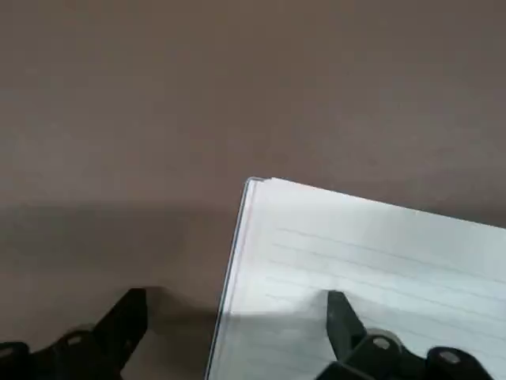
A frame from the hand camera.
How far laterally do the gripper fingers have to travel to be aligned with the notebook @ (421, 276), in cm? right: 8.5 cm
